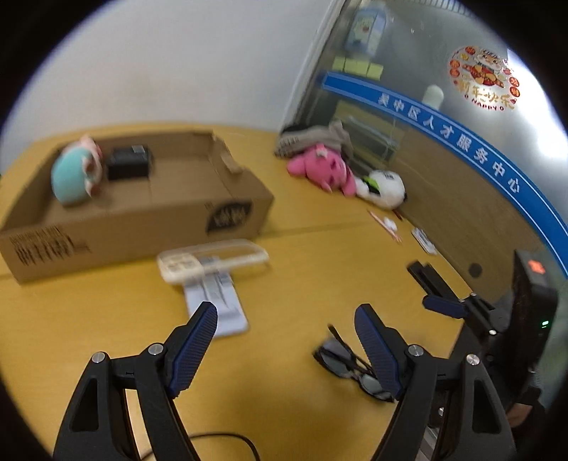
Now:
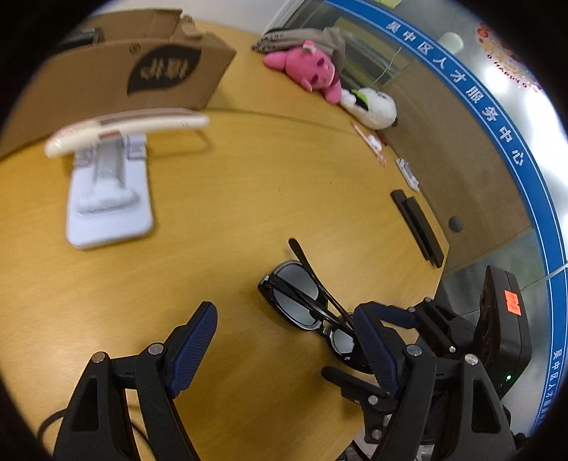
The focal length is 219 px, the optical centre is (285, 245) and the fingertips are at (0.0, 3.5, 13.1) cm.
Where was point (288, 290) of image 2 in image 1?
[332, 355]
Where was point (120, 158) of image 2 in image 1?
[218, 285]
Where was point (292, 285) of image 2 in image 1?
[333, 353]
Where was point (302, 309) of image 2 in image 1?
[341, 366]
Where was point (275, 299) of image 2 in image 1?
[324, 361]
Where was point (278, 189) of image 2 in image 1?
[320, 291]
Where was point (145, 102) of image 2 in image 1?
[218, 238]
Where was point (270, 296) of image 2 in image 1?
[321, 360]
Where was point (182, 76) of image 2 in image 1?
[243, 221]
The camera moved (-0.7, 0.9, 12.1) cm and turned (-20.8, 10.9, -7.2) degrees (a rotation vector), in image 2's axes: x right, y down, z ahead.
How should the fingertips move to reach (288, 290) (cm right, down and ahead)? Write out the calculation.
In image 1: (332, 355)
Lens distortion: too large to triangulate
Depth by eye ≈ 16.1 cm
Right of the camera = (x − centre x) × depth ÷ focal length = (288 − 285) × 16.1 ÷ 219 = 0.2 cm
Down from the camera = (y − centre y) × depth ÷ focal length = (290 − 245) × 16.1 ÷ 219 = 3.3 cm
Offset = (right, down, depth) − fingertips = (0.2, 3.3, 16.1) − (0.0, 3.5, 13.1) = (0.2, -0.2, 3.0) cm
Between the fingers? no
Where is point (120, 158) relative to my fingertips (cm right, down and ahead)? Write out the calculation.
In image 1: (218, 285)
Lens distortion: too large to triangulate
Depth by eye ≈ 12.0 cm
Right of the camera ≈ -12.5 cm
Down from the camera ≈ -6.6 cm
Offset = (right, down, depth) − fingertips = (-12.5, -6.6, 12.0) − (0.0, 3.5, 13.1) = (-12.5, -10.1, -1.1) cm
Between the fingers? no
